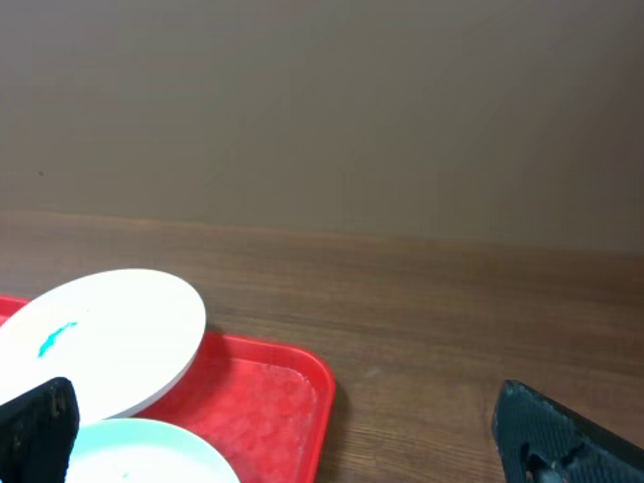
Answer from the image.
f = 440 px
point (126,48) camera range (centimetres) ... 56.8
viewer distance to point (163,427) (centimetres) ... 28.1
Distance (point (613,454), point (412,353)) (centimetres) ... 33.7
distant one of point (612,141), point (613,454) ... point (612,141)
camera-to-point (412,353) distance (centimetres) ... 39.4
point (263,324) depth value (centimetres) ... 43.0
